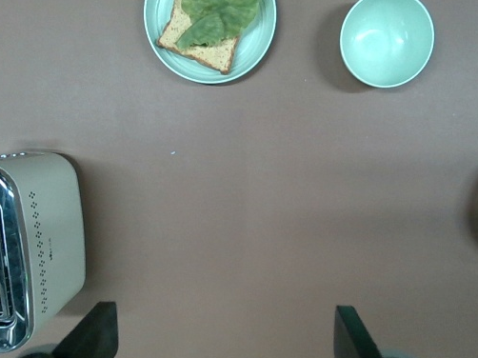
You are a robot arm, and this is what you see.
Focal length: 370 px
Q: How much further along its pointing direction must the tool tip go to reach the level of the toaster (centimetres)? Number only.
A: 28.2
Q: Tell me whether the toaster is left or right of the end effector.
A: left
